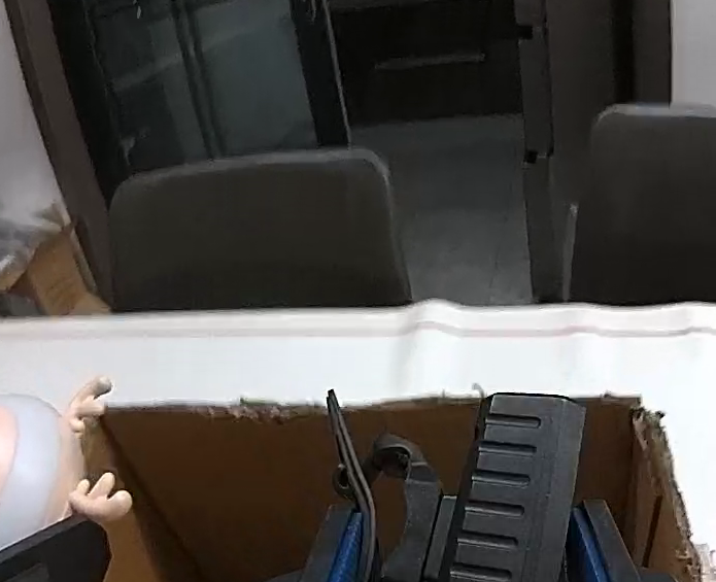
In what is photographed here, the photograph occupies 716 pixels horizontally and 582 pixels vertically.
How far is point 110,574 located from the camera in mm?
246

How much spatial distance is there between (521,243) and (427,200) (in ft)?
1.79

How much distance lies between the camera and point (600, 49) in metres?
1.29

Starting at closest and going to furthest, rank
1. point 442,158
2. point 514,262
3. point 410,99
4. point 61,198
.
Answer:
point 61,198 → point 514,262 → point 442,158 → point 410,99

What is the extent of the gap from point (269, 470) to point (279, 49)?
4.341 ft

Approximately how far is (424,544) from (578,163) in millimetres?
1512

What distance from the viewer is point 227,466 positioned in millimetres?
258

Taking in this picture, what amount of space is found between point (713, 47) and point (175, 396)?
3.685 feet

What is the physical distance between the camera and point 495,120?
121.95 inches

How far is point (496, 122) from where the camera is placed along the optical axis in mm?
3139

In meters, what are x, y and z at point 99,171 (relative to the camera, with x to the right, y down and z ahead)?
(-0.749, -0.351, 1.705)

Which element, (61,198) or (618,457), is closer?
(618,457)

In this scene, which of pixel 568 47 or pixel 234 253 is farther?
pixel 568 47

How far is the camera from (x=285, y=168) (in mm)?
632

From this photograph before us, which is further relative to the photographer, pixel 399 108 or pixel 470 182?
pixel 399 108

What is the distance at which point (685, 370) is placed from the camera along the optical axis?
41.5 centimetres

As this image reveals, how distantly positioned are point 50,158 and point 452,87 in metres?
2.07

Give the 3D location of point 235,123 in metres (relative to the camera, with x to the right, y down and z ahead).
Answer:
(-0.315, -0.422, 1.546)

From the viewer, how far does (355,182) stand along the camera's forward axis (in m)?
0.60

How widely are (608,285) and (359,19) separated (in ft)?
8.97

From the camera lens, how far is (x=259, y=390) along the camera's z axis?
1.646 ft

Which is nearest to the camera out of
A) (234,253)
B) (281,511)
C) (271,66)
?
(281,511)

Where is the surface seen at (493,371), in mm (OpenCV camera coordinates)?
(100, 59, 460)
